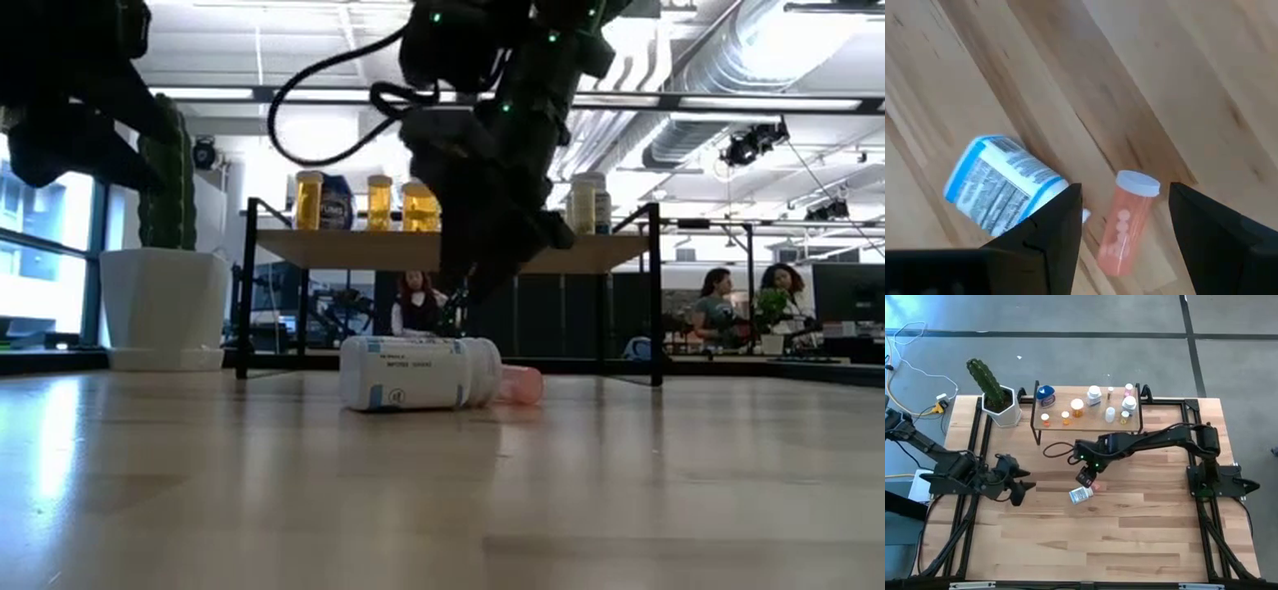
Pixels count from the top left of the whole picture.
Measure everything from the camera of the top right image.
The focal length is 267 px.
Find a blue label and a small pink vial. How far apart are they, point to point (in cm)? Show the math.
Blue label: at (1001, 184), depth ≈ 15.4 cm
Small pink vial: at (1123, 221), depth ≈ 16.9 cm
Difference across the image ≈ 7.6 cm
Depth difference = 16.9 - 15.4 = 1.5 cm
Total distance = √(difference across the image² + depth difference²) = √(7.6² + 1.5²) = 7.7 cm
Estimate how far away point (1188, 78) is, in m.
0.17
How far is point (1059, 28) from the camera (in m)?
0.18
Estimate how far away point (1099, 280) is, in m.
0.19
